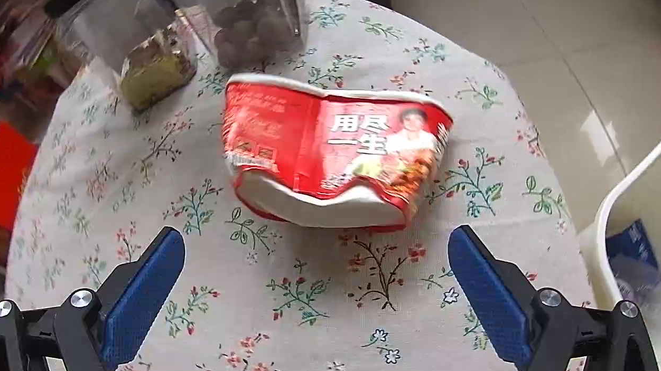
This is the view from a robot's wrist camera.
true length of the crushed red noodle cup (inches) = 4.6
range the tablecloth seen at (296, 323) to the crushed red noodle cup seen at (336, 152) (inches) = 4.2
